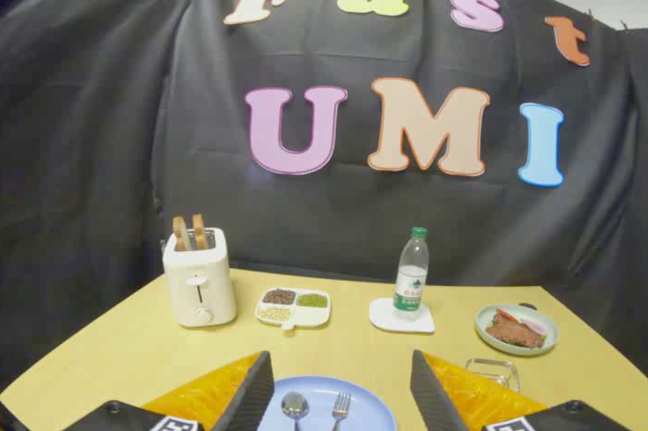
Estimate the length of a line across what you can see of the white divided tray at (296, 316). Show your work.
Actual size ≈ 16.0 cm
Edges: (255, 308), (330, 308)
Size in pixels = 330 - 255 = 75 px
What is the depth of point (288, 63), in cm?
75.2
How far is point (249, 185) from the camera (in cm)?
86.1
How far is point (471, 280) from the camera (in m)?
0.89
